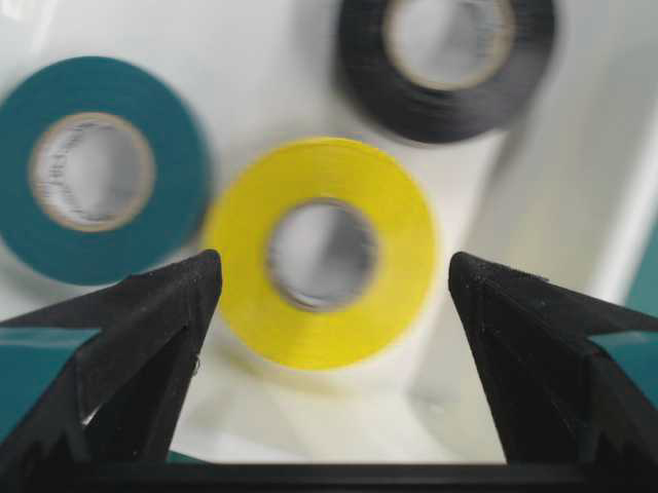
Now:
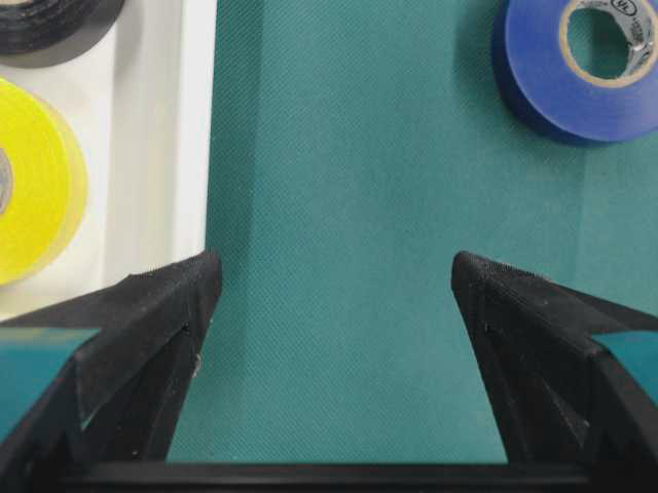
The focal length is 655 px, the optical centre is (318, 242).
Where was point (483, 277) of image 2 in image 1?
on the gripper
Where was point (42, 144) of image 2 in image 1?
[419, 241]
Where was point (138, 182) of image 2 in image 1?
hidden
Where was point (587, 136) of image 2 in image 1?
out of view
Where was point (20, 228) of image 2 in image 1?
[372, 322]
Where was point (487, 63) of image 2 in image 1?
out of view
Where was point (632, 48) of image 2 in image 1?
out of view
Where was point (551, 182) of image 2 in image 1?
out of view
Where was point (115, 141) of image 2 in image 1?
[468, 242]
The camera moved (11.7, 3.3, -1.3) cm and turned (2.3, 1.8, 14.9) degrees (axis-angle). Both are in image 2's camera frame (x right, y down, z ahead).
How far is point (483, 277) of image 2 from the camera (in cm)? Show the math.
In image 1: it moves with the camera, so can't triangulate
Depth by eye ≈ 13.8 cm
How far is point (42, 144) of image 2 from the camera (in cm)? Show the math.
In image 1: (419, 241)
Lens distortion: small
Corrected for the turn = (419, 241) rotated by (-2.3, -1.8, -14.9) degrees = (398, 244)
Disparity in x = 398 - 42 = 356 px
Pixels from centre = 398 - 318 = 80 px
Depth = (focal length * move right - pixels from centre * move ahead) / disparity = (655 * 11.7 - 80 * (-1.3)) / 356 = (7663.5 - (-104)) / 356 = 7767.5 / 356 = 21.8 cm
